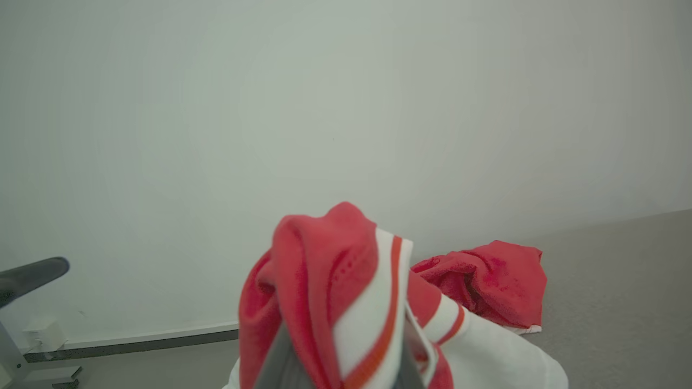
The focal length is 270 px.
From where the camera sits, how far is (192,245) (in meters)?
0.759

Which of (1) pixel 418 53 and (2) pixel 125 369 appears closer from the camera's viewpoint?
(1) pixel 418 53

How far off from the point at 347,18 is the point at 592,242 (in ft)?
2.245

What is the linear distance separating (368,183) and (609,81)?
2.317 feet

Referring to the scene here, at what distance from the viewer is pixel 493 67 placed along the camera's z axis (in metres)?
0.645

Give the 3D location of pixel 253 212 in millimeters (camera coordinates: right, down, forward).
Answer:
(-252, -8, 739)

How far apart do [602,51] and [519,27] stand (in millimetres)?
251

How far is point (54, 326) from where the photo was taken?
0.802 metres

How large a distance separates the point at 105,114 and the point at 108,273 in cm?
46.2

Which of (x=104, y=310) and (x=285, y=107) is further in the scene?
(x=104, y=310)

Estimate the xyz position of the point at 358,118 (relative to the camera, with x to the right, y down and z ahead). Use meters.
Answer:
(0.037, -0.247, 0.674)

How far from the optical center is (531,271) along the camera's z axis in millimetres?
310

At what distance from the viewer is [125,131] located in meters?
0.653

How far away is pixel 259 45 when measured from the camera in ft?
2.006

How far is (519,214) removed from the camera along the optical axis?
779 mm

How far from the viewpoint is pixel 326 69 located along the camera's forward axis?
0.635 metres

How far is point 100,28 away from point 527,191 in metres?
1.171

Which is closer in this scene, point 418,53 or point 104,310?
point 418,53

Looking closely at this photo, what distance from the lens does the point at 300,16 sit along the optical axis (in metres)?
0.596

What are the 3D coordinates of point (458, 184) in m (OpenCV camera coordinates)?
(0.323, -0.086, 0.741)

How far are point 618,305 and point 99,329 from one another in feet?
4.218
